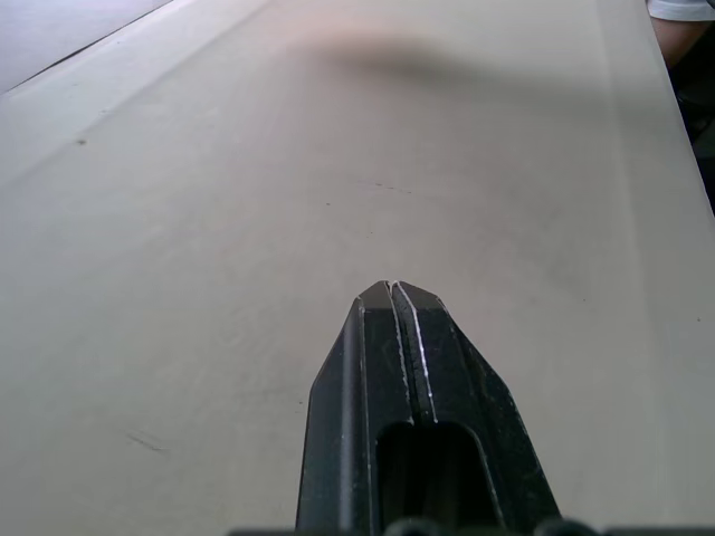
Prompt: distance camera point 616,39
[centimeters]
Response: 42.1 cm

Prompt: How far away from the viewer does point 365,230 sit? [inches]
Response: 7.8 in

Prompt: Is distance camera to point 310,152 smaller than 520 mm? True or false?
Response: True

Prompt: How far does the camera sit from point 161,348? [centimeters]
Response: 14.8 cm

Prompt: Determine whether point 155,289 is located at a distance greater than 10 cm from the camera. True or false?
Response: True

